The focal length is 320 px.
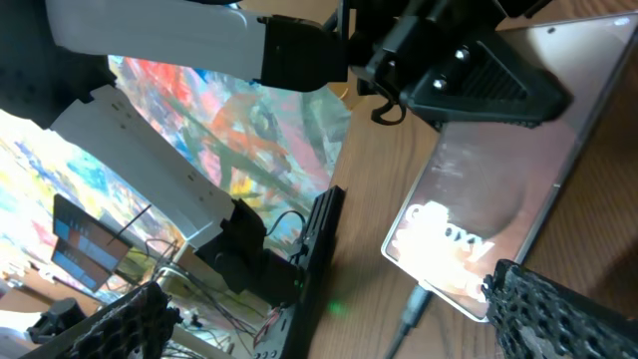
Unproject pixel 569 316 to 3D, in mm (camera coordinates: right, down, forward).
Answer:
(51, 28, 64)

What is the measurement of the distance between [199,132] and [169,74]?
8.27 inches

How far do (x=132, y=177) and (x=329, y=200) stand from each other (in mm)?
317

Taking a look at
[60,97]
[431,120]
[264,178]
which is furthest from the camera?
[264,178]

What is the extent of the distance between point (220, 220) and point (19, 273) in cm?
411.8

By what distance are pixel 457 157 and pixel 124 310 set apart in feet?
0.563

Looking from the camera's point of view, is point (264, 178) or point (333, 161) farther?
point (264, 178)

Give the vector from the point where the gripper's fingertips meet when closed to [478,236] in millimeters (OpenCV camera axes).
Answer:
(81, -6, 65)

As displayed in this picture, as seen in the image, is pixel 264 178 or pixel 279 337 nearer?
pixel 279 337

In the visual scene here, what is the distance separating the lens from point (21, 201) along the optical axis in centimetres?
197.2

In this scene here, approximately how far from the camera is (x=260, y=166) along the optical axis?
3.729ft

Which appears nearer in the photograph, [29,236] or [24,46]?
[24,46]

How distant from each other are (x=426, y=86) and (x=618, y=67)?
87mm

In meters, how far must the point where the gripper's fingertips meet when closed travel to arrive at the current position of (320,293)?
0.372

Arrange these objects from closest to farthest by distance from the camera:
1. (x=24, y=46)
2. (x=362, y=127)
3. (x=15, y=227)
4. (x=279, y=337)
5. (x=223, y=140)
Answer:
1. (x=24, y=46)
2. (x=279, y=337)
3. (x=362, y=127)
4. (x=223, y=140)
5. (x=15, y=227)

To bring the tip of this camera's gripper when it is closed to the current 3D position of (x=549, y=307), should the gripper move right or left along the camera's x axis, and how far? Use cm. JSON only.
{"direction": "right", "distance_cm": 5.0}

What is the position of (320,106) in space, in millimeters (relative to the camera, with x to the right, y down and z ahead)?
(13, -201, 909)

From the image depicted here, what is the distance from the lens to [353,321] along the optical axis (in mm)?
359

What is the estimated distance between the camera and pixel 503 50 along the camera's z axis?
6.67 inches

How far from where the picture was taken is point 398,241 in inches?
7.62

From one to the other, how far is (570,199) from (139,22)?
375 mm

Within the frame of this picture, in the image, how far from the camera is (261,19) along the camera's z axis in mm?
278

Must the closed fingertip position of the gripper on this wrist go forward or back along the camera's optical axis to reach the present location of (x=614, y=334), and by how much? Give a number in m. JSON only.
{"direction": "back", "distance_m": 0.037}

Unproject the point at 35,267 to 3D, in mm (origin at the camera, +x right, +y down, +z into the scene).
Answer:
(-2544, 814, 2904)

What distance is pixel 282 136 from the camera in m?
1.017

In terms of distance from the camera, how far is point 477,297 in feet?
0.496

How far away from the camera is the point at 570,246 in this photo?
0.230 m
